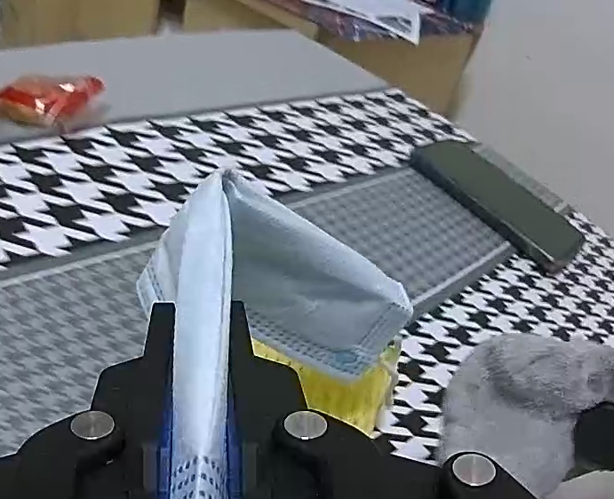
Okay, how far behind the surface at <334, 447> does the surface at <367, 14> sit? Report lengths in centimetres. about 76.8 cm
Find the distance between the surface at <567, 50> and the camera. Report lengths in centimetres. about 102.6 cm
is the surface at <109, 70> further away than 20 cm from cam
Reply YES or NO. YES
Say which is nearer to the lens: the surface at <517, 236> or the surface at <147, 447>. the surface at <147, 447>
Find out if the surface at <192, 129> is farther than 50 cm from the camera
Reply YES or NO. NO
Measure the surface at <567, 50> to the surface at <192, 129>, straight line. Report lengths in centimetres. about 96.0 cm
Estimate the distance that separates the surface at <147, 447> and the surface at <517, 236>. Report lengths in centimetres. about 37.3 cm
